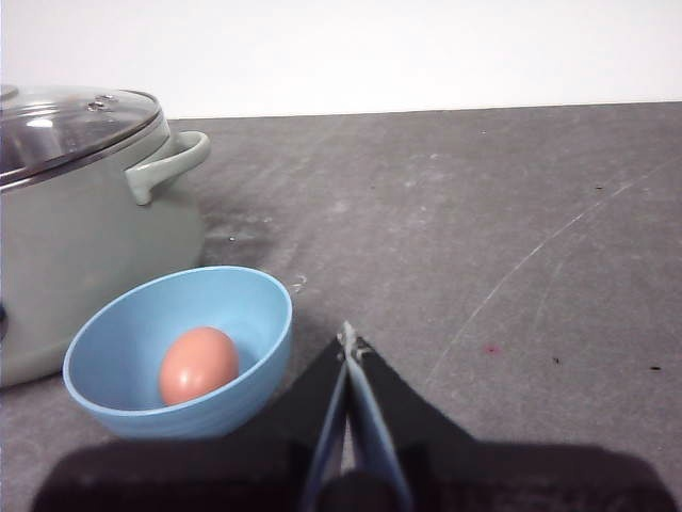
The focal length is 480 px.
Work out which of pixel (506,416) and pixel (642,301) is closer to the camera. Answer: pixel (506,416)
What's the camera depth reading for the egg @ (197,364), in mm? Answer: 265 mm
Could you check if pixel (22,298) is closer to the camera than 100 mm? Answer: no
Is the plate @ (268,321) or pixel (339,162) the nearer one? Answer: the plate @ (268,321)
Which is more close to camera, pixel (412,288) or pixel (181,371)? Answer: pixel (181,371)
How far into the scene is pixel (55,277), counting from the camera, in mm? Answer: 278 mm
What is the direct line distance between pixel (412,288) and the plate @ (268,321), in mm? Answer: 118 mm
